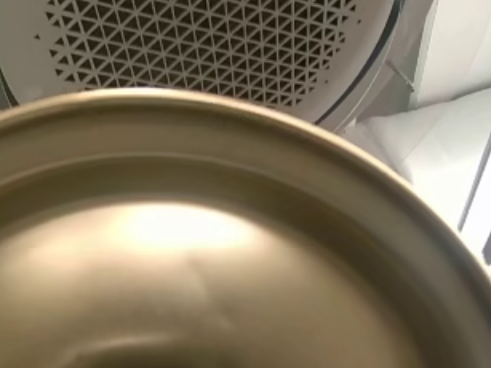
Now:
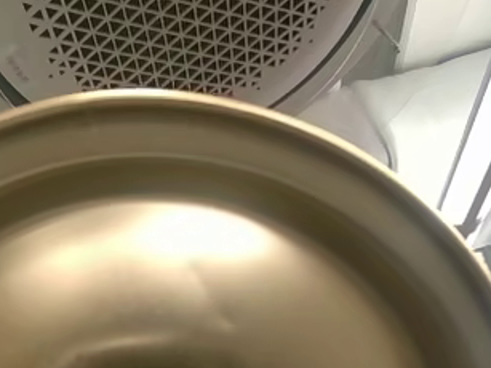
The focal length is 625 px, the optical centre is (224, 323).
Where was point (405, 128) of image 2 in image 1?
[421, 165]
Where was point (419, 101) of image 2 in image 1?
[434, 136]
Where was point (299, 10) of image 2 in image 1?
[315, 52]
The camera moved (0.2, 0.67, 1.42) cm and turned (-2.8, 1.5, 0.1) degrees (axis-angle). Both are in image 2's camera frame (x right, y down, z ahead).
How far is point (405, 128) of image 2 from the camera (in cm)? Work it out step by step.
Match in image 1: (421, 165)
Lens distortion: small
Corrected for the turn = (421, 165) rotated by (2.8, -1.5, -0.1) degrees = (405, 133)
Shift in y = 133 - 128 = 5 px, too small to triangulate
Estimated depth ≈ 207.9 cm
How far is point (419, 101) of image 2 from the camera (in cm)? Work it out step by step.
Match in image 1: (434, 136)
Lens distortion: small
Corrected for the turn = (434, 136) rotated by (2.8, -1.5, -0.1) degrees = (419, 104)
Shift in y = 104 - 101 = 3 px, too small to triangulate
Estimated depth ≈ 212.6 cm
